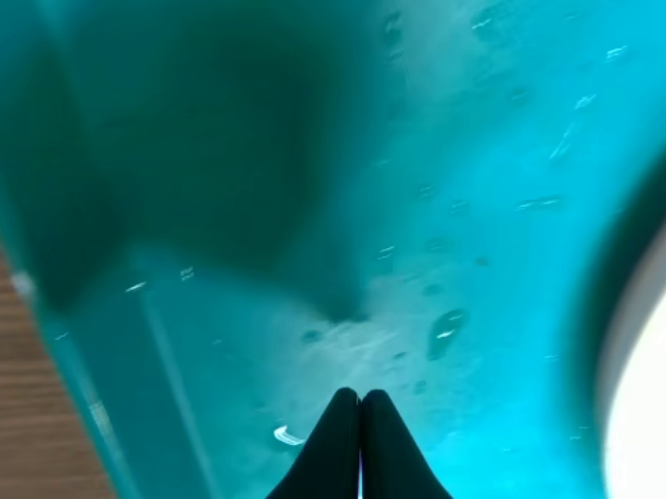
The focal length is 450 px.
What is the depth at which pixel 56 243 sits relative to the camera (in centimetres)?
10.0

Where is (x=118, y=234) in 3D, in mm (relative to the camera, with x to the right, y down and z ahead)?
(-46, -3, 99)

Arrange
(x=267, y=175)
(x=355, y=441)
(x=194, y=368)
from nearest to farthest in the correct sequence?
(x=355, y=441) → (x=267, y=175) → (x=194, y=368)

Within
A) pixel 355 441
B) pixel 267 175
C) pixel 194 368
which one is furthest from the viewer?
pixel 194 368

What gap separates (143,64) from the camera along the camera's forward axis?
8.5cm

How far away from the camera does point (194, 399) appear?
4.71 inches

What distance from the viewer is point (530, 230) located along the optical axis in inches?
3.97

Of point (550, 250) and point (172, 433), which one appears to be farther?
point (172, 433)

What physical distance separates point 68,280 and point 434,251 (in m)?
0.08

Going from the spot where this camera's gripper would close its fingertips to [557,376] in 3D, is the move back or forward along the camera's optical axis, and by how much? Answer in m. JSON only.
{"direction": "forward", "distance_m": 0.025}

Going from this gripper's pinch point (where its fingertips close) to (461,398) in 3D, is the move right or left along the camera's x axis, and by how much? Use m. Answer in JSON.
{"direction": "right", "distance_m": 0.031}

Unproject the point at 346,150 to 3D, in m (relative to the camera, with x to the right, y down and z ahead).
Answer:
(0.003, -0.020, 0.092)

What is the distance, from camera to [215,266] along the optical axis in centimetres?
10.3

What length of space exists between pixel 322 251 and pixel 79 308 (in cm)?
5.8

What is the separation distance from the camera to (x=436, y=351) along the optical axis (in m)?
0.12

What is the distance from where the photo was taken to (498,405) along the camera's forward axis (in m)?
0.12

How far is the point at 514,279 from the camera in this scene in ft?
0.35

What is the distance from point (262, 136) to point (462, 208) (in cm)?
4.5

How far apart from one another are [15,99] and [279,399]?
0.09 meters

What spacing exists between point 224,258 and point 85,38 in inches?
1.92

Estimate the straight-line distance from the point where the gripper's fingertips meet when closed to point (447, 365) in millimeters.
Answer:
34

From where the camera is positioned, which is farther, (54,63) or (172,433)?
(172,433)

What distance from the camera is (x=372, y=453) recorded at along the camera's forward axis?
0.07m

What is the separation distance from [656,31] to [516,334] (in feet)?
0.24

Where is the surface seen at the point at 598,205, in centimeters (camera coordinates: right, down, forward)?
(6.1, -1.0, 9.9)

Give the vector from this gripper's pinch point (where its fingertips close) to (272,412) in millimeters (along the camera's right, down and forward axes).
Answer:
(-21, 10, 27)
